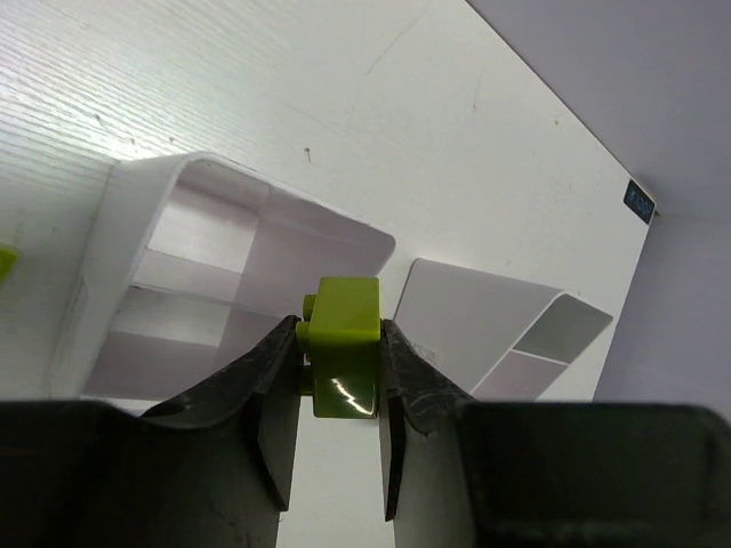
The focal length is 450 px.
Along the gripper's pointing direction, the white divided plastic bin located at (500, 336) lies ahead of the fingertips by 8.2 centimeters.
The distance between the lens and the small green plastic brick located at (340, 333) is 12.6 centimeters.
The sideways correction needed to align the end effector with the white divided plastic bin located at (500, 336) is 10.3 centimeters to the right.
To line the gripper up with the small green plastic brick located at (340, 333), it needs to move 0.1 centimeters to the right.
